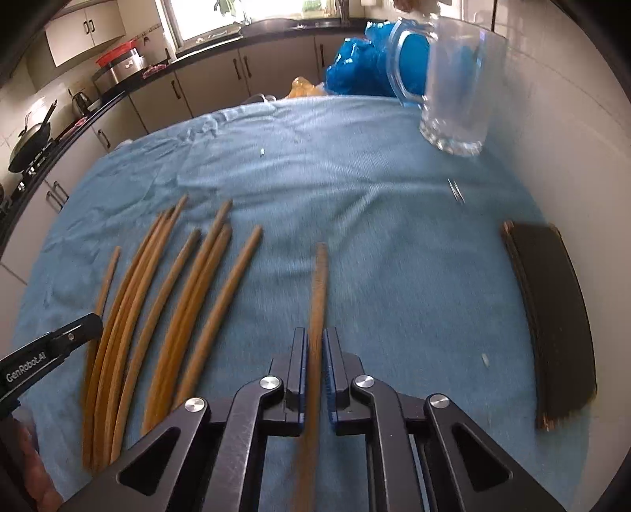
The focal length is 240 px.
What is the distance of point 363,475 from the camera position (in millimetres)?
88

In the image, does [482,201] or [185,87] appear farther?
[185,87]

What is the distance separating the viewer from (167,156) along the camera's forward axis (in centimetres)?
24.8

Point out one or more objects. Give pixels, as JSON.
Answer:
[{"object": "dark flat case", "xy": [552, 315]}]

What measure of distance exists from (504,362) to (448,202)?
0.416ft

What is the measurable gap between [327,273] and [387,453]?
0.110 metres

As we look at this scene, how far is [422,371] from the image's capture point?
0.367 ft

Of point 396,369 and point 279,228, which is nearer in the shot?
point 396,369

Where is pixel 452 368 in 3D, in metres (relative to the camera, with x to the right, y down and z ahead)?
(0.078, 0.053, 0.110)

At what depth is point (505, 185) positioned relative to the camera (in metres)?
0.175

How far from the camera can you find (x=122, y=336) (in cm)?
13.1

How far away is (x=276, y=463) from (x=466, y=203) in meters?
0.225

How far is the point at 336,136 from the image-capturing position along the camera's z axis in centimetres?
22.1

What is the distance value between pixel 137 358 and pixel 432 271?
202mm

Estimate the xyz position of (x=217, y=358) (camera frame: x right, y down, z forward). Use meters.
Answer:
(-0.054, 0.050, 0.126)

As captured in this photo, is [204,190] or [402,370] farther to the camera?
[204,190]

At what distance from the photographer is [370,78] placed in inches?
14.69

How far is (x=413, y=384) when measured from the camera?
0.109 meters
